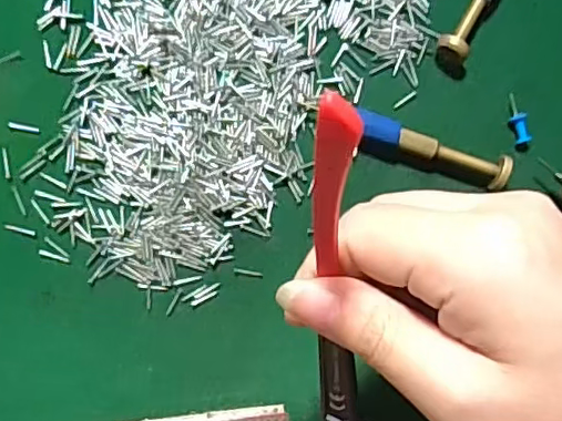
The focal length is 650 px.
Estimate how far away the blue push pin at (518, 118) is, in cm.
29.2
